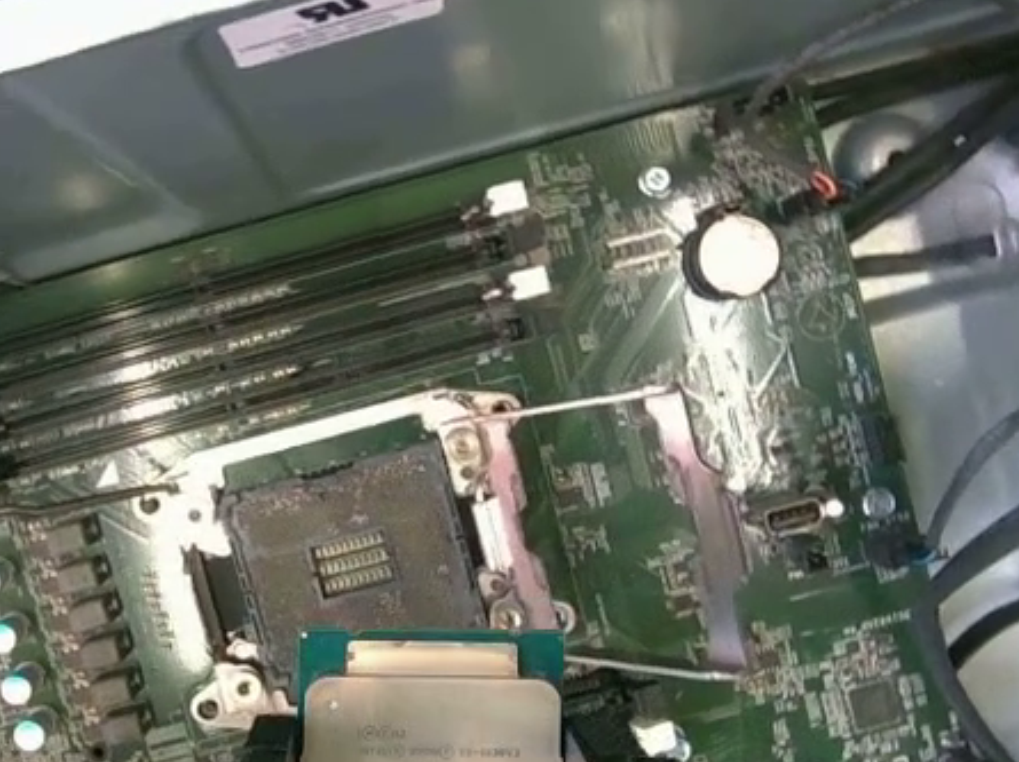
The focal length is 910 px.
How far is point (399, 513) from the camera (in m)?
0.232
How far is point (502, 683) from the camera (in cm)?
15.0
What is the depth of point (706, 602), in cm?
23.5
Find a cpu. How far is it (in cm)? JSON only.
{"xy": [427, 747], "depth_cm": 14.9}
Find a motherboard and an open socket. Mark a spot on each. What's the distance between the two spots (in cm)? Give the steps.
Motherboard: at (747, 532), depth ≈ 23.4 cm
Open socket: at (346, 564), depth ≈ 23.4 cm
Gap in the image plane ≈ 10.4 cm
Depth gap = 23.4 - 23.4 = 0.0 cm
Straight-line distance = √(gap in the image plane² + depth gap²) = √(10.4² + 0.0²) = 10.4 cm
